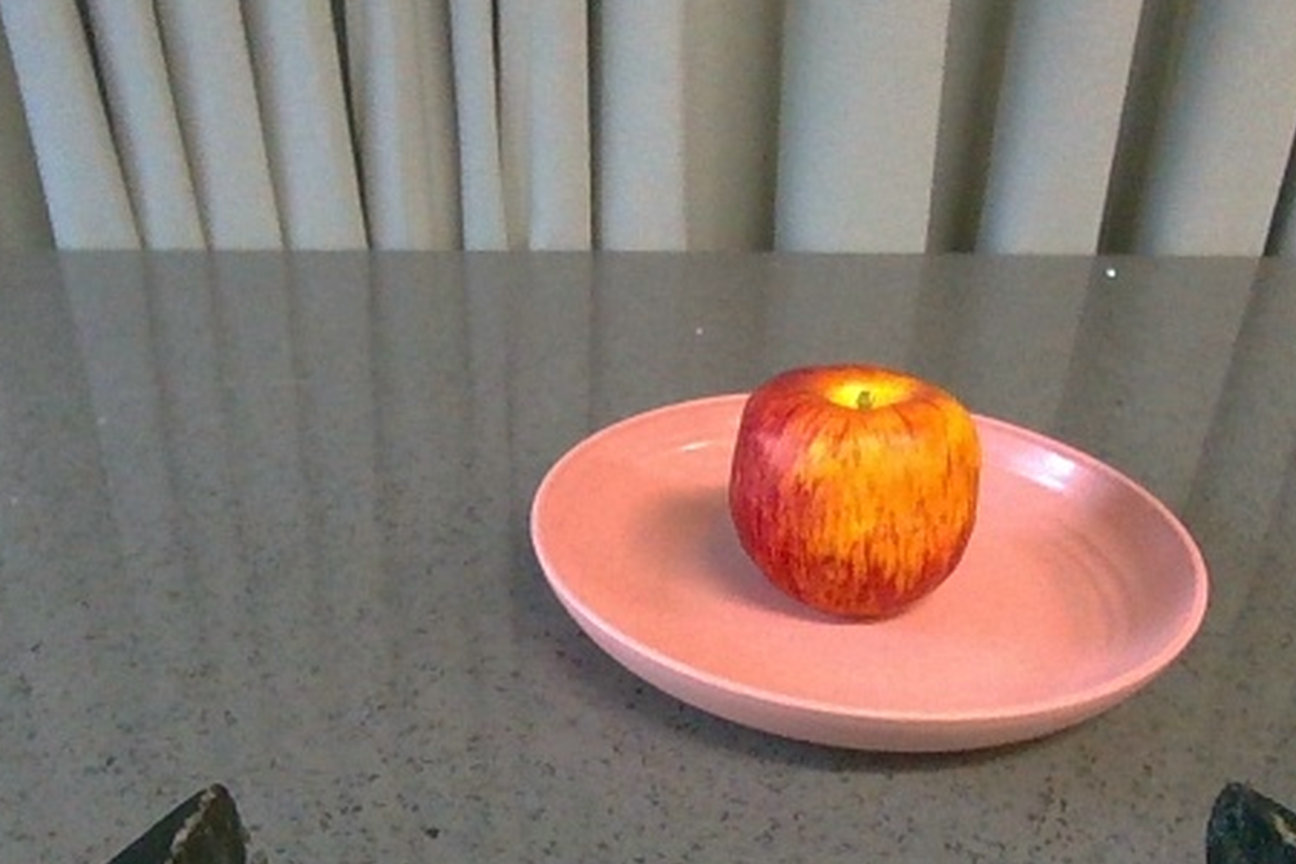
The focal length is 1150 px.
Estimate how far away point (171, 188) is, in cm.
69.7
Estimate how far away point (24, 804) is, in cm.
27.4
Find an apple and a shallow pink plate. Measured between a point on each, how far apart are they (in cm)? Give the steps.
Apple: at (853, 459), depth ≈ 30.3 cm
Shallow pink plate: at (1078, 588), depth ≈ 34.4 cm
Gap across the image ≈ 8.4 cm
Depth gap = 34.4 - 30.3 = 4.1 cm
Total distance = √(gap across the image² + depth gap²) = √(8.4² + 4.1²) = 9.3 cm
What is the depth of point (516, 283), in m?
0.66
